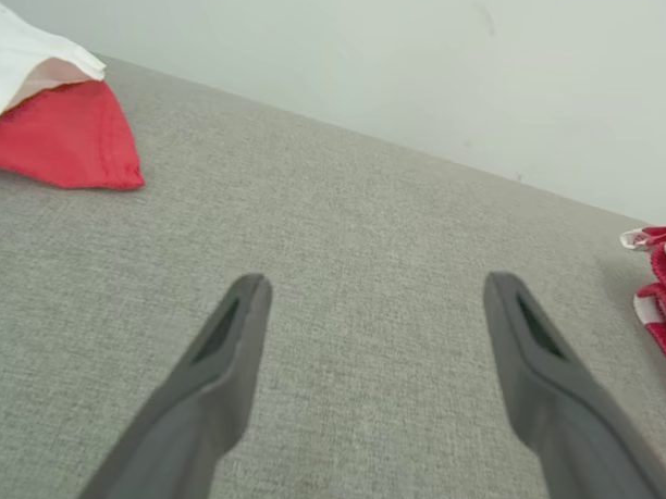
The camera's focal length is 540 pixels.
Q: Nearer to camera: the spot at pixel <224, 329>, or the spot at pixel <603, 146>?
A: the spot at pixel <224, 329>
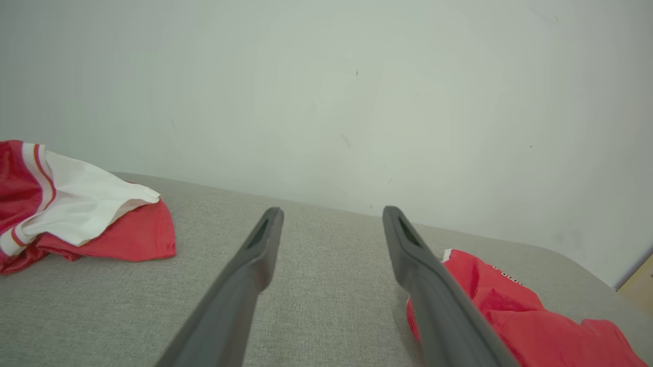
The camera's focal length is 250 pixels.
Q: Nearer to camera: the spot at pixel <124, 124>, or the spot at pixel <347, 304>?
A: the spot at pixel <347, 304>
